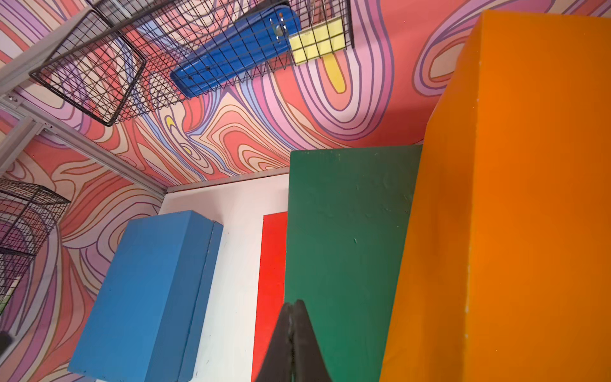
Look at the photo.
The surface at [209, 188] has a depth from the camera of 74.1 centimeters.
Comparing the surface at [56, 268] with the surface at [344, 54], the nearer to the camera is the surface at [344, 54].
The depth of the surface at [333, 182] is 23.5 centimeters.
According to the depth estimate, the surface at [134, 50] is 41.5 centimeters from the camera.
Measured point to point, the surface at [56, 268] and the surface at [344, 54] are 88.0 centimeters apart.
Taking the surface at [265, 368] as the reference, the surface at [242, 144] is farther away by 55.4 centimeters.
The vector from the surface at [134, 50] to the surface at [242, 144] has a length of 28.7 centimeters.
